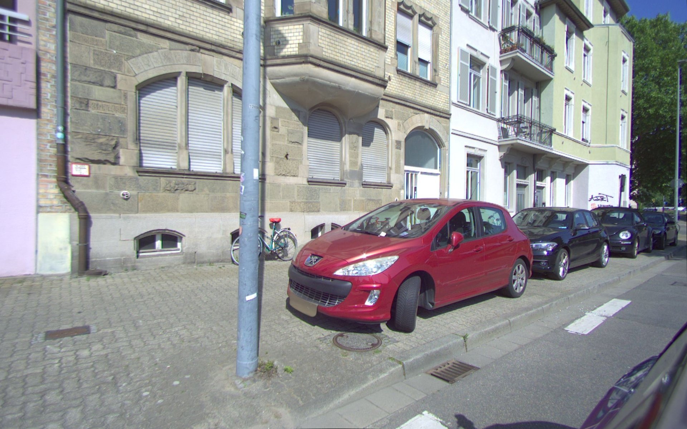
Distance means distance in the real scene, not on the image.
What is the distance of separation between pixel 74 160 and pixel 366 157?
6.87 m

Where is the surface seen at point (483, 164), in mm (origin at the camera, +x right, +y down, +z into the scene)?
(5879, -1786, 14466)

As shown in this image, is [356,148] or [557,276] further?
[356,148]

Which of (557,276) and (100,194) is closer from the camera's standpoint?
(100,194)

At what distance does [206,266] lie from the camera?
7044mm

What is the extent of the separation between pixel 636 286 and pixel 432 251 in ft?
18.8

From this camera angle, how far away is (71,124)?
5.90 metres

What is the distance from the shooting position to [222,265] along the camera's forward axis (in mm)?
7249

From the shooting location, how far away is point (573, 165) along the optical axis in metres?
21.1

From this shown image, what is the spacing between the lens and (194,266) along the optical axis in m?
6.94

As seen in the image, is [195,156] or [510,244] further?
[195,156]

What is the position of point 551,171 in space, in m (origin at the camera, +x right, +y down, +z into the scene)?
(11.42, -2.02, 19.07)

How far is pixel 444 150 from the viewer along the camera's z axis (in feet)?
41.0

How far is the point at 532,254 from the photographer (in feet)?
22.8

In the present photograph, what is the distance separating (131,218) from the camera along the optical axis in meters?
6.38

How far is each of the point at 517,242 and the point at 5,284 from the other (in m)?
7.60

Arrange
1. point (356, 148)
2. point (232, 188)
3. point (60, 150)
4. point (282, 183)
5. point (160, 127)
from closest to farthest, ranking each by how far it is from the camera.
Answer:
point (60, 150) < point (160, 127) < point (232, 188) < point (282, 183) < point (356, 148)

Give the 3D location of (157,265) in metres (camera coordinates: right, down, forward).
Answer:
(-3.39, 1.00, 6.65)

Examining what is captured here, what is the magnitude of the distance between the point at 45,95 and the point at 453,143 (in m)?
11.3

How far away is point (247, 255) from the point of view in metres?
7.76

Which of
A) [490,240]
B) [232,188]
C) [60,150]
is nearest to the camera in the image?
[490,240]

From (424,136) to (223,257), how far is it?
8.76 meters

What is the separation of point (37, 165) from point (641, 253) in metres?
15.8
